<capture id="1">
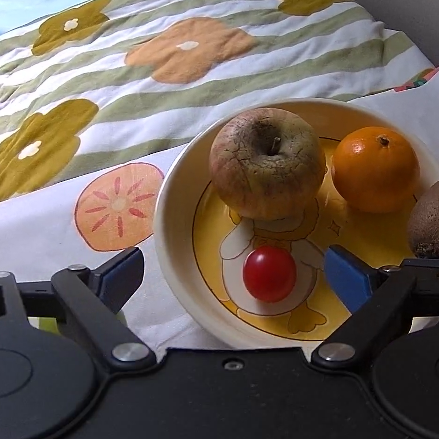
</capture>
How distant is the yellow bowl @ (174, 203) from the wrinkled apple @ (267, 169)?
2.8 inches
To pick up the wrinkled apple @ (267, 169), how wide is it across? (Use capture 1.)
2.7 inches
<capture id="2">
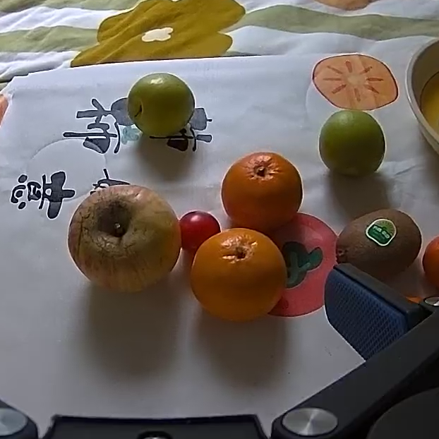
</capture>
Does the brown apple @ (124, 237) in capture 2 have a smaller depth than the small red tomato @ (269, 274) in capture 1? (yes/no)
No
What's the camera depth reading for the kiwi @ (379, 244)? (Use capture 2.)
12.4 inches
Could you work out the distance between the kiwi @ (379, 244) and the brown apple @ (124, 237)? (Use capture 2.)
6.5 inches
